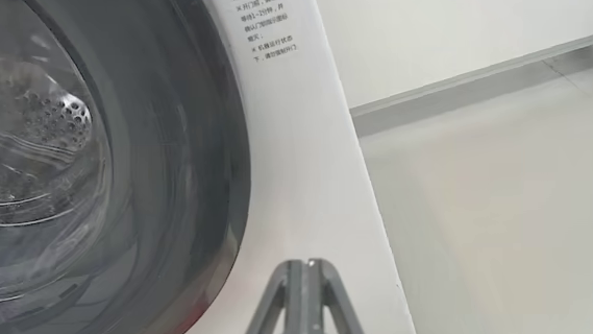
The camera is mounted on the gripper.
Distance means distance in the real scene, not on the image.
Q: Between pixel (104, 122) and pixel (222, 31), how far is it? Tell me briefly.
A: Roughly 11.1 cm.
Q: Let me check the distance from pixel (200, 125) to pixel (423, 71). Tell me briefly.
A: About 81.9 cm.
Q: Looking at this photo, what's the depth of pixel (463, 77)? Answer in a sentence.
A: Its depth is about 110.7 cm.
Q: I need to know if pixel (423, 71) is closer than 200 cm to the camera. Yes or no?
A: Yes
